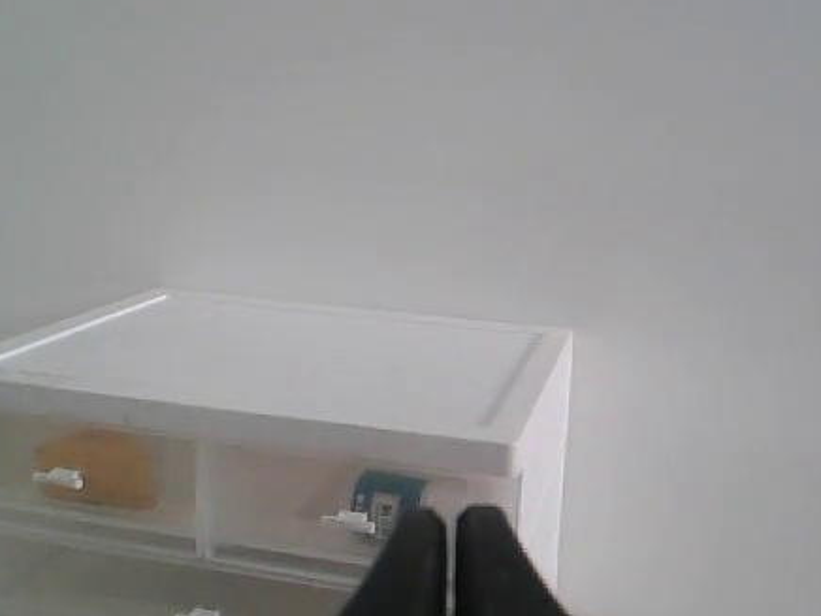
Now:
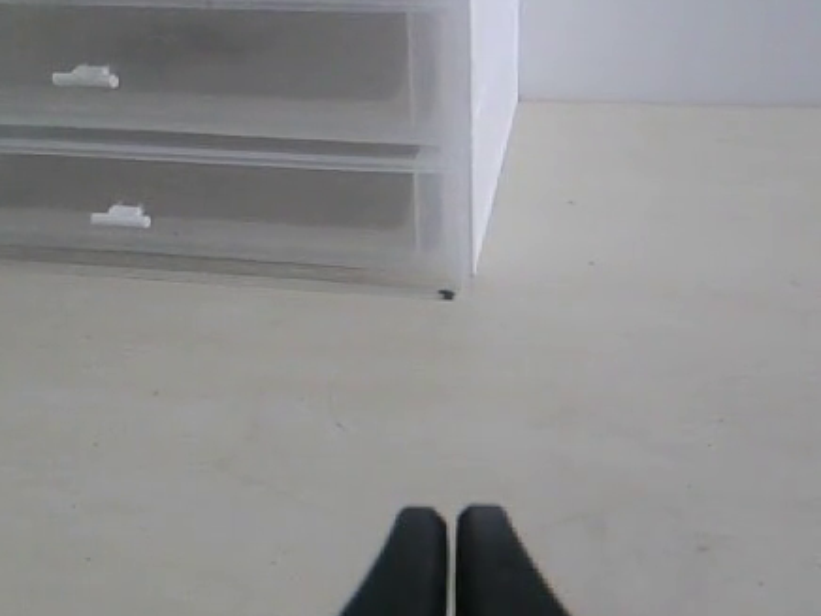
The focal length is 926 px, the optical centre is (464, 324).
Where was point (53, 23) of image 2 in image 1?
[185, 571]
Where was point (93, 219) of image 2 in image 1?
out of view
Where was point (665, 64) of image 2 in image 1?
[686, 607]
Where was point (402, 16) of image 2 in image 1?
hidden
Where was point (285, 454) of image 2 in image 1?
out of view
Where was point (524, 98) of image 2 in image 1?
out of view
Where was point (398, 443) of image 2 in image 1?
out of view
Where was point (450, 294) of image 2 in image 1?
out of view
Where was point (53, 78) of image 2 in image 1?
out of view
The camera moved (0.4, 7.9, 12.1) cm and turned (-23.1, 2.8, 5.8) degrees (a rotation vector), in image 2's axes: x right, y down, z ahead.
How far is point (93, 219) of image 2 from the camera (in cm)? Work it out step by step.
Same point in image 1: out of view, so can't triangulate
Depth by eye ~ 49.0 cm
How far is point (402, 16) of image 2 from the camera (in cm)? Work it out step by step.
Same point in image 1: hidden, so can't triangulate
Depth by eye ~ 41.0 cm
